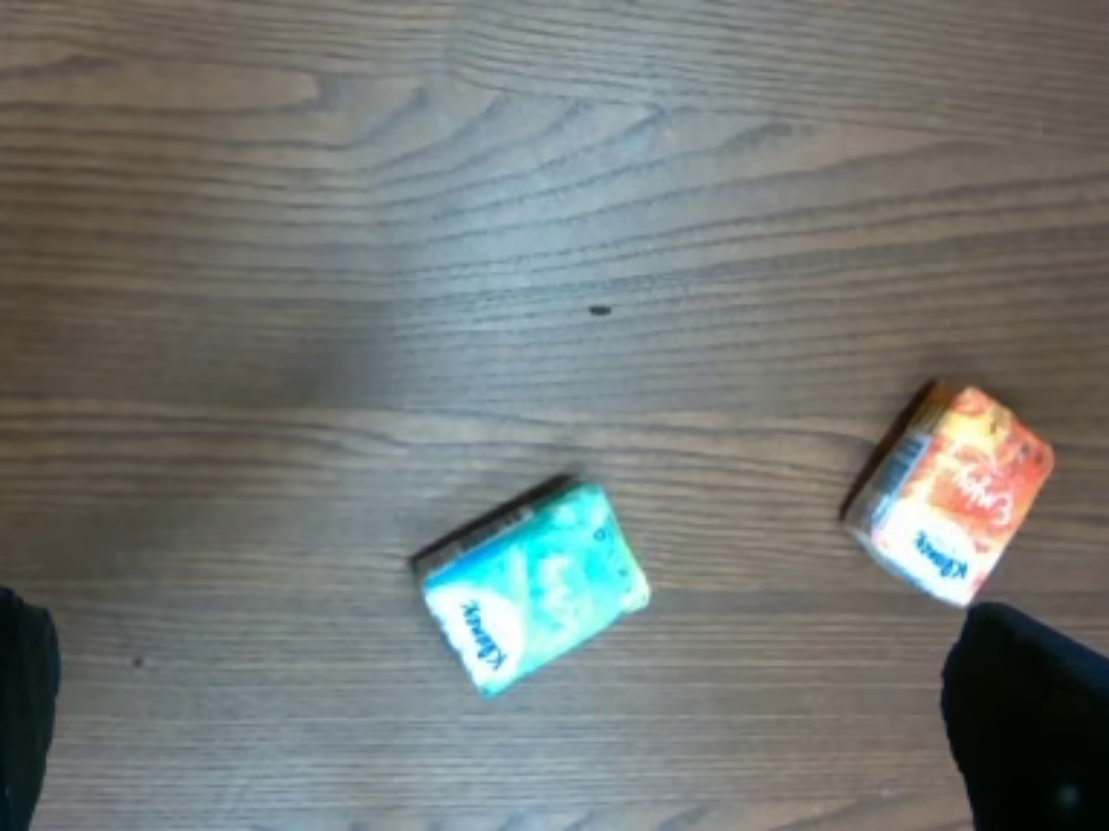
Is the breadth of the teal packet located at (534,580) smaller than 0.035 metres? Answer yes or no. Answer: No
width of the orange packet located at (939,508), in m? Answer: 0.057 metres
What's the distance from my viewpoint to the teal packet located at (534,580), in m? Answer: 0.341 metres
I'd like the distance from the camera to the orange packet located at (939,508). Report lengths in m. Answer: 0.367 metres
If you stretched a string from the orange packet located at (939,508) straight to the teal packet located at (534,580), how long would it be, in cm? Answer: 16.3 centimetres
